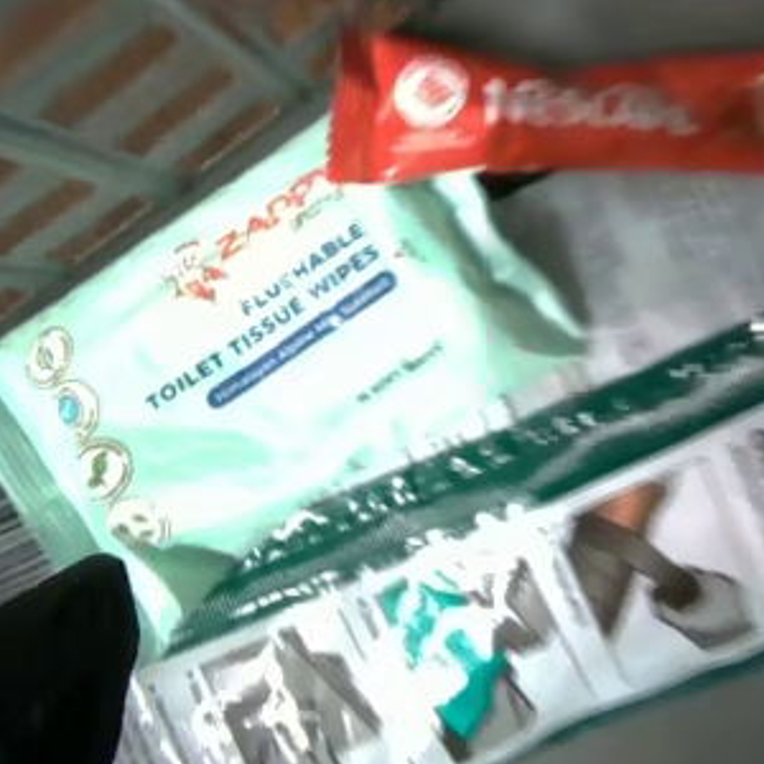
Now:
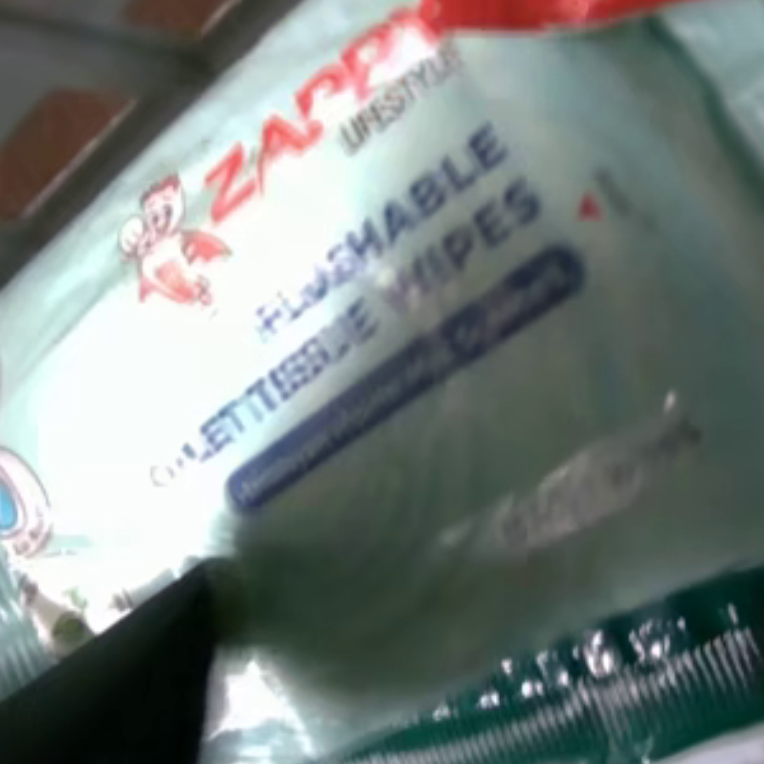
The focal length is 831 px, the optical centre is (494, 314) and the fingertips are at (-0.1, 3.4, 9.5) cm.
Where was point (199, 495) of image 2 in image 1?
[190, 402]
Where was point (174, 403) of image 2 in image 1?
[184, 351]
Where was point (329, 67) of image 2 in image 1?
[283, 193]
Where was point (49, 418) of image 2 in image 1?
[106, 363]
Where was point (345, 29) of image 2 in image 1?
[288, 177]
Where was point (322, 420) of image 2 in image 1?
[270, 354]
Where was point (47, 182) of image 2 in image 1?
[94, 244]
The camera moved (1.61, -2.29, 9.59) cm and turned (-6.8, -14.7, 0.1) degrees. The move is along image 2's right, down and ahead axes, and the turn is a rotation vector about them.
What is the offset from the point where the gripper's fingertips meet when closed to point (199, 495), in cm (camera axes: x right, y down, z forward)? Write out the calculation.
Same point in image 1: (190, 402)
Lens distortion: small
Corrected for the turn = (190, 402) rotated by (6.8, 14.7, -0.1) degrees = (417, 301)
Shift in x = 417 - 199 = 218 px
Pixels from centre = 417 - 494 = -77 px
Depth = (focal length * move right - pixels from centre * move ahead) / shift = (831 * 1.61 - (-77) * 9.59) / 218 = (1337.91 - (-738.43)) / 218 = 2076.34 / 218 = 9.5 cm
Right of the camera = (x - centre x) * depth / focal length = (199 - 494) * 9.5 / 831 = -3.4 cm
Down from the camera = (y - centre y) * depth / focal length = (495 - 314) * 9.5 / 831 = 2.1 cm
Offset = (right, down, depth) - fingertips = (-3.4, 2.1, 9.5) - (-0.1, 3.4, 9.5) = (-3.3, -1.3, 0.0) cm
Between the fingers? maybe
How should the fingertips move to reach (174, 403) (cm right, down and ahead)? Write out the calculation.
Same point in image 1: (184, 351)
Lens distortion: small
Corrected for the turn = (184, 351) rotated by (6.8, 14.7, -0.1) degrees = (410, 253)
Shift in x = 410 - 174 = 236 px
Pixels from centre = 410 - 494 = -84 px
Depth = (focal length * move right - pixels from centre * move ahead) / shift = (831 * 1.61 - (-84) * 9.59) / 236 = (1337.91 - (-805.56)) / 236 = 2143.47 / 236 = 9.1 cm
Right of the camera = (x - centre x) * depth / focal length = (174 - 494) * 9.1 / 831 = -3.5 cm
Down from the camera = (y - centre y) * depth / focal length = (403 - 314) * 9.1 / 831 = 1.0 cm
Offset = (right, down, depth) - fingertips = (-3.5, 1.0, 9.1) - (-0.1, 3.4, 9.5) = (-3.4, -2.4, -0.4) cm
Between the fingers? no
